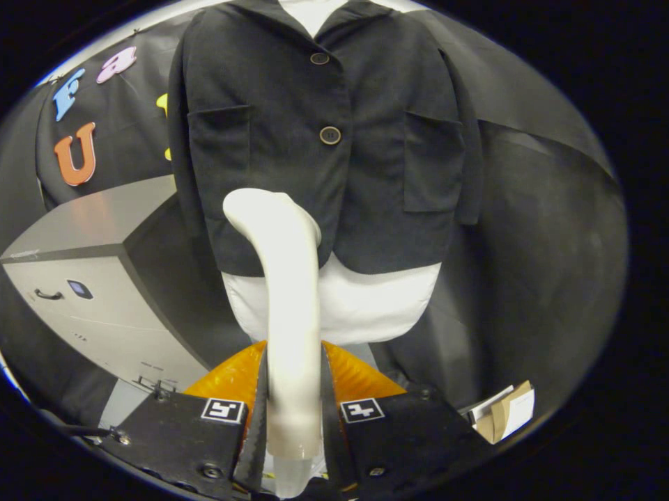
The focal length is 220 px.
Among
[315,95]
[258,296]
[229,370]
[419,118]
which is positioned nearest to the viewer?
[229,370]

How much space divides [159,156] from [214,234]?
61.7 centimetres

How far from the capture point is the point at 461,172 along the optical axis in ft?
0.787

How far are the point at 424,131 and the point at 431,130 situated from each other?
0.010m

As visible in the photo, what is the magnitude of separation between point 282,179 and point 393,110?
156 mm

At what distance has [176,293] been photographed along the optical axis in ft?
0.789

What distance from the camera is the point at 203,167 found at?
0.642ft

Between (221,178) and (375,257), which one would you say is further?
(375,257)

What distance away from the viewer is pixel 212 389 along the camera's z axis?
0.069 m

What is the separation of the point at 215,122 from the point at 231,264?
0.190 m

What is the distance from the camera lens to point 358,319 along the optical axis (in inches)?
12.50

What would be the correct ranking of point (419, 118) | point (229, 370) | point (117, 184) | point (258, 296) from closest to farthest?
1. point (229, 370)
2. point (419, 118)
3. point (258, 296)
4. point (117, 184)

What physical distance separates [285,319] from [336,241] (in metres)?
0.157

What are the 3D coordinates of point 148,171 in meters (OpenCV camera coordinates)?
(-0.625, -0.326, 0.523)

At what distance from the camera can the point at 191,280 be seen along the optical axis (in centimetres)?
28.9

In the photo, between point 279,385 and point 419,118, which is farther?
point 419,118

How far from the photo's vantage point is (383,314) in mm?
317

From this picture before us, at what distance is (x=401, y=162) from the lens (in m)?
0.224

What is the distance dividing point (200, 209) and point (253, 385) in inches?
9.30

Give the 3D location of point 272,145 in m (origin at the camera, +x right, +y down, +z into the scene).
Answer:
(-0.058, -0.123, 0.199)

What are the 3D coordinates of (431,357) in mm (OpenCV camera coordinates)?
(434, 510, 788)

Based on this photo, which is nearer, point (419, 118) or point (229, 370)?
point (229, 370)

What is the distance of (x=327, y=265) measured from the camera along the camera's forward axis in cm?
27.6
